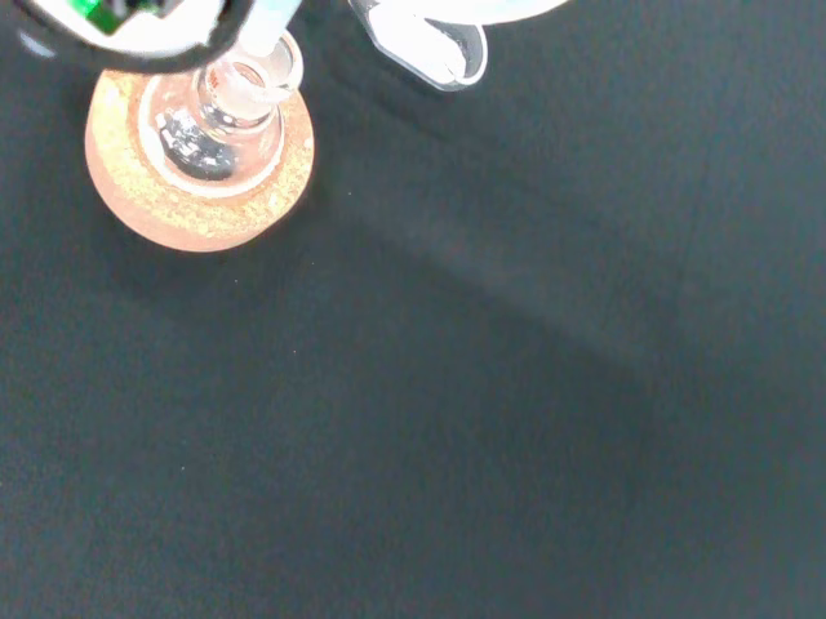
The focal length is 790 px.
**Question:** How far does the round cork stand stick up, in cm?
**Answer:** 3.0

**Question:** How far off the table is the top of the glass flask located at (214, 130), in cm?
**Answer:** 8.6

